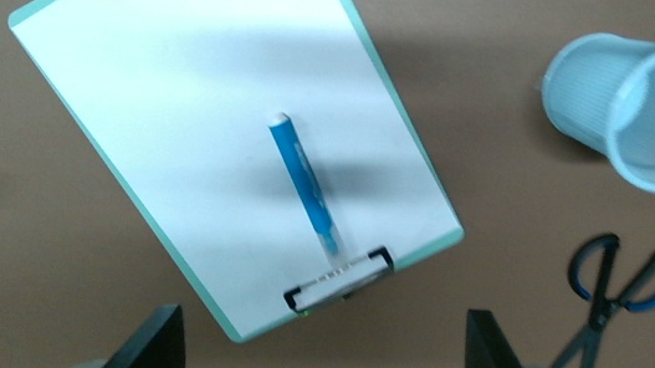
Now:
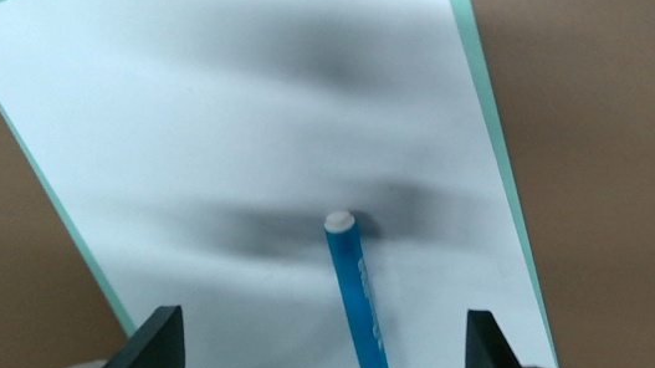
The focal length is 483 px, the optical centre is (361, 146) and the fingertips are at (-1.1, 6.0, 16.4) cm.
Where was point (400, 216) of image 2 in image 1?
[317, 113]
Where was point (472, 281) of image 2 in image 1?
[377, 152]
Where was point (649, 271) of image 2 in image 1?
[496, 126]
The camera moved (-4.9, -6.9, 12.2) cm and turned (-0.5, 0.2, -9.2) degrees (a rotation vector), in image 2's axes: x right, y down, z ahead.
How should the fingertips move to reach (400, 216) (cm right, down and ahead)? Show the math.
Match in image 1: (317, 113)
Lens distortion: small
With the camera's turn undone = (317, 113) rotated by (0.5, -0.2, 9.2) degrees = (321, 102)
Parallax in y = 102 - 216 = -114 px
Pixels from centre = 102 - 146 = -44 px
Depth = (focal length * move down - pixels from centre * move ahead) / parallax = (483 * (-6.9) - (-44) * 12.2) / (-114) = (-3332.7 - (-536.8)) / (-114) = -2795.9 / (-114) = 24.5 cm
Right of the camera = (x - centre x) * depth / focal length = (400 - 361) * 24.5 / 483 = 2.0 cm
Down from the camera = (y - centre y) * depth / focal length = (216 - 146) * 24.5 / 483 = 3.6 cm
From the fingertips = (right, down, depth) - fingertips = (2.0, 3.6, 24.5) - (-1.1, 6.0, 16.4) = (3.1, -2.4, 8.1) cm
Between the fingers? no
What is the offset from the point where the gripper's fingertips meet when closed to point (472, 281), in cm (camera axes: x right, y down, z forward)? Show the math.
Match in image 1: (377, 152)
Lens distortion: small
With the camera's turn undone = (377, 152) rotated by (0.5, -0.2, 9.2) degrees = (374, 150)
Parallax in y = 150 - 281 = -131 px
Pixels from centre = 150 - 146 = 4 px
Depth = (focal length * move down - pixels from centre * move ahead) / parallax = (483 * (-6.9) - 4 * 12.2) / (-131) = (-3332.7 - 48.8) / (-131) = -3381.5 / (-131) = 25.8 cm
Right of the camera = (x - centre x) * depth / focal length = (472 - 361) * 25.8 / 483 = 5.9 cm
Down from the camera = (y - centre y) * depth / focal length = (281 - 146) * 25.8 / 483 = 7.2 cm
From the fingertips = (right, down, depth) - fingertips = (5.9, 7.2, 25.8) - (-1.1, 6.0, 16.4) = (7.0, 1.2, 9.4) cm
Between the fingers? no
